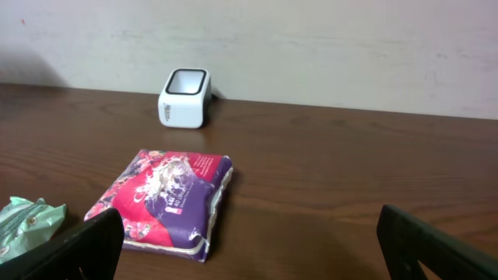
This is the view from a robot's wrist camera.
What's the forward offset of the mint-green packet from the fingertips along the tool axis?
The axial distance from the jaws to the mint-green packet is 5.0 inches.
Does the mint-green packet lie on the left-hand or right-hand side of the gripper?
The mint-green packet is positioned to the gripper's left.
